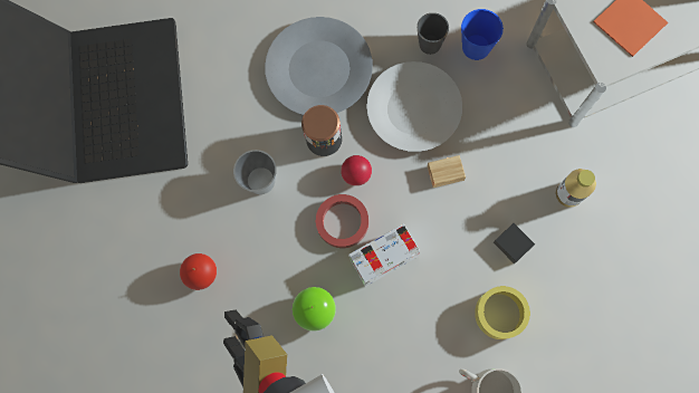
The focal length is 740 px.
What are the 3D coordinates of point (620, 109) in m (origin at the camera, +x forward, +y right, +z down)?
(1.527, 0.560, -0.179)

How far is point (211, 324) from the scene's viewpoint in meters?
1.454

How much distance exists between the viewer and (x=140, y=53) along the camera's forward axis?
5.182 feet

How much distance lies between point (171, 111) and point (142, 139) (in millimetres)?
82

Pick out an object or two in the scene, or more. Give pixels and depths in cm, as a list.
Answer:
- tile (630, 22): 135.7 cm
- cup (480, 32): 156.2 cm
- block (446, 171): 147.9 cm

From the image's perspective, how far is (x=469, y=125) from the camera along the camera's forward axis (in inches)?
60.24

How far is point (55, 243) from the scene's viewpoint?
1.502m

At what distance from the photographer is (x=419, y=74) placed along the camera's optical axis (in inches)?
60.88

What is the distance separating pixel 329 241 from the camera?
145.9cm

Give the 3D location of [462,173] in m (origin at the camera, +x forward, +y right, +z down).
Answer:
(1.477, 0.225, -0.046)

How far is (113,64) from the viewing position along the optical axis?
5.166 ft

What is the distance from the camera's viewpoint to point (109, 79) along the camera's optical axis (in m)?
1.566

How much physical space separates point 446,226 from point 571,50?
460 millimetres

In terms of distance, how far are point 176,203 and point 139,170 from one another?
0.342 feet

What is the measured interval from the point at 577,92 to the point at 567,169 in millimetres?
164
